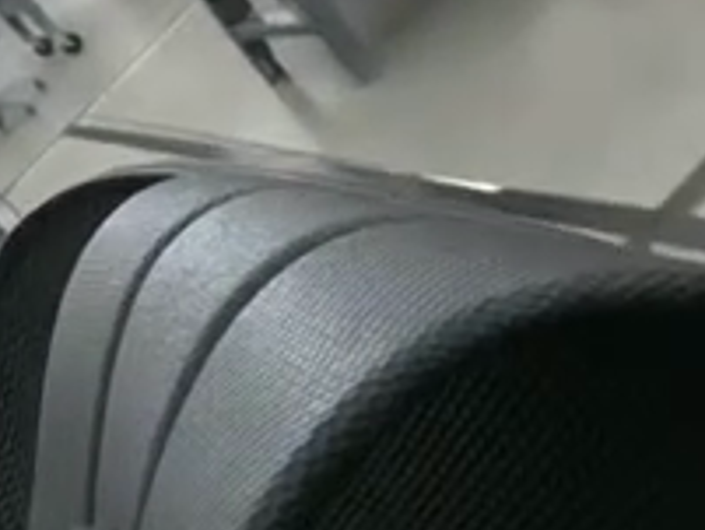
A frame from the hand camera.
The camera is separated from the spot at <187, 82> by 4.3 m.
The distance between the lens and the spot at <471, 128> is 2.9 m.
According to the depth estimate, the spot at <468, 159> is 2.8 m from the camera.
